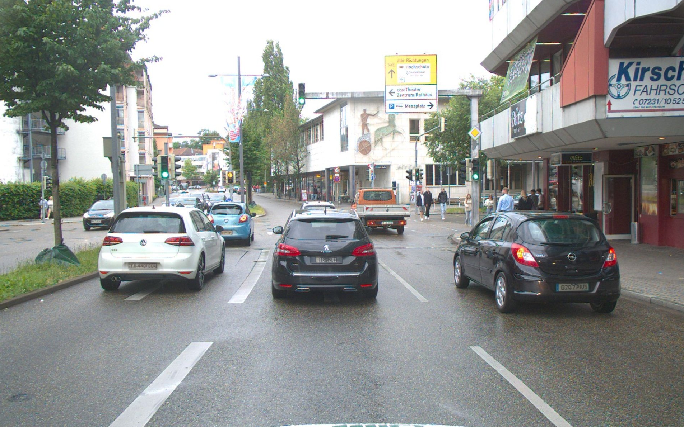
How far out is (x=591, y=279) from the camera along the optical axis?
7936mm

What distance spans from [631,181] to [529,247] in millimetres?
13440

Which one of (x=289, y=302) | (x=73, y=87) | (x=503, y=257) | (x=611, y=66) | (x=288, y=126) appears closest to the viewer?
(x=503, y=257)

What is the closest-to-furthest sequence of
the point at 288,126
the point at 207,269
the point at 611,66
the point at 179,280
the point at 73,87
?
the point at 179,280 → the point at 207,269 → the point at 73,87 → the point at 611,66 → the point at 288,126

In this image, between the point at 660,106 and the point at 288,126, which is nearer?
the point at 660,106

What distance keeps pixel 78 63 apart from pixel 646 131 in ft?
40.9

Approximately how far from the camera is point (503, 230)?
7964 millimetres

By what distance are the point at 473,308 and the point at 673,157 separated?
1118cm

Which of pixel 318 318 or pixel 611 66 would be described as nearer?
pixel 318 318

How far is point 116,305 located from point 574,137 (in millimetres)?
11889

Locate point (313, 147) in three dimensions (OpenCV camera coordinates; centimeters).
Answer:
(-379, -832, 7680)

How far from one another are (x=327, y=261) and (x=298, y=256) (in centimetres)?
46

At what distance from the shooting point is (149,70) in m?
13.3

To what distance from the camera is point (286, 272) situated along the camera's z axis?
8804 millimetres

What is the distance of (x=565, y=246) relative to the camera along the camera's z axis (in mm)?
7925

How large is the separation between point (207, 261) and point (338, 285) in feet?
10.7

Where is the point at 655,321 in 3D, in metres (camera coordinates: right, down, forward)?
(4.29, 1.41, 7.92)

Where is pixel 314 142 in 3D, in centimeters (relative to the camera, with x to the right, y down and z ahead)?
(-358, -887, 7636)

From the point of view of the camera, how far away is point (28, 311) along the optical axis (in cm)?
845

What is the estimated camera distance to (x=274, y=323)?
7695 millimetres

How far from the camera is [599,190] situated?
20.0 meters

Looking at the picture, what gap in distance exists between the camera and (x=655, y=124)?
1324 centimetres

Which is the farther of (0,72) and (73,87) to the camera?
(73,87)
